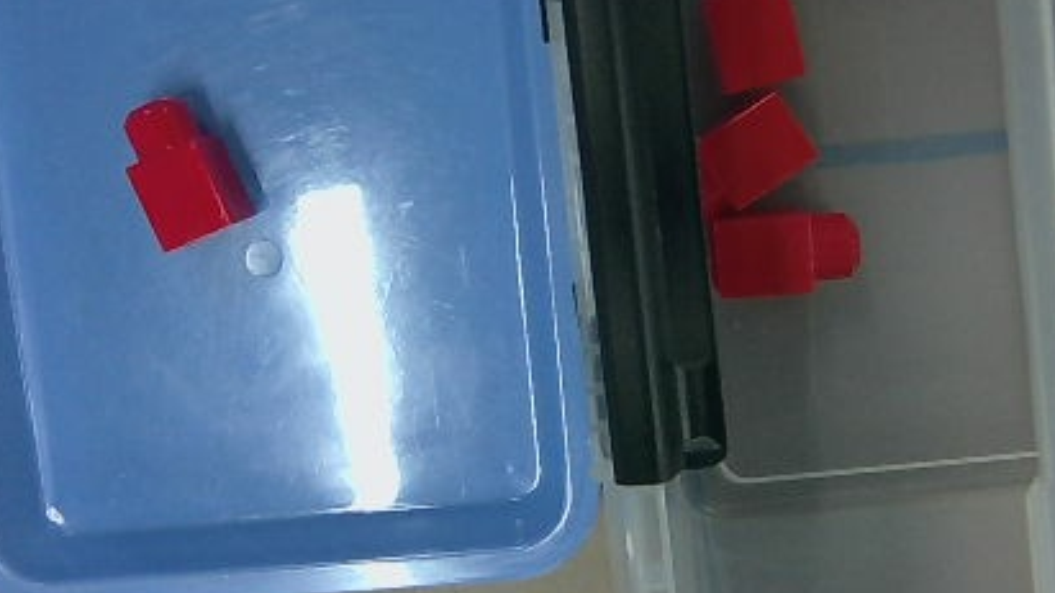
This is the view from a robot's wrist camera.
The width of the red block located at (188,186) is 3.8 centimeters.
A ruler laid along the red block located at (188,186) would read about 5.7 centimeters.
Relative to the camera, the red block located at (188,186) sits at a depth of 46.9 centimeters.
